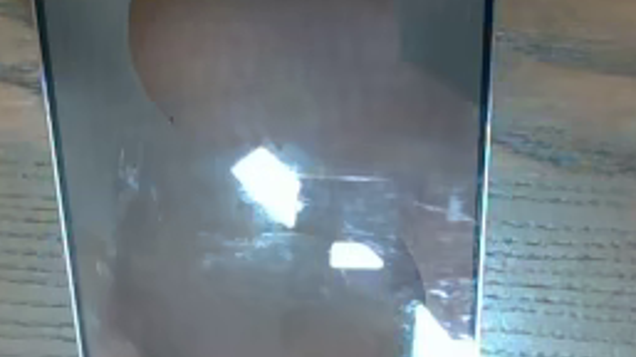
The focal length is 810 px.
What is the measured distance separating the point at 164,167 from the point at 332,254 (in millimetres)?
34

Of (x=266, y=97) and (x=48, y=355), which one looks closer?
(x=266, y=97)

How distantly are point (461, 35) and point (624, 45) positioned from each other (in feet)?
0.11

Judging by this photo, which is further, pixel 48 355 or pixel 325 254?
pixel 48 355

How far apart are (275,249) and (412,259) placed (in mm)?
25

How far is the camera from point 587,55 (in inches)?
5.63

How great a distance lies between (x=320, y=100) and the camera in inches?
5.34

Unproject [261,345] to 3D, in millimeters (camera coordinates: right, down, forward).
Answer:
(-11, 31, 158)

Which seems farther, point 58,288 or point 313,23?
point 58,288

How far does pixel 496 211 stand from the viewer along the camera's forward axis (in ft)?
0.52

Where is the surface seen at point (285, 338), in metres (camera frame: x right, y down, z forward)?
(-0.006, 0.030, 0.157)

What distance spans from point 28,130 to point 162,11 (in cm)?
3.9

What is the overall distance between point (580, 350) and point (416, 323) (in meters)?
0.04

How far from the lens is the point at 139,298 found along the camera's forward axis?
154 millimetres

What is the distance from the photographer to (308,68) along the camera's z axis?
0.437ft

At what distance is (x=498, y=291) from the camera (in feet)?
0.54

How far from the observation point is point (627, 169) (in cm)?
15.3

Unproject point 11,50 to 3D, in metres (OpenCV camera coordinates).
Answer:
(-0.055, -0.023, 0.143)

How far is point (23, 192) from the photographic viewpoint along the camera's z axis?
0.509 feet

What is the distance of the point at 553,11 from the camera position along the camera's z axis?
0.458ft
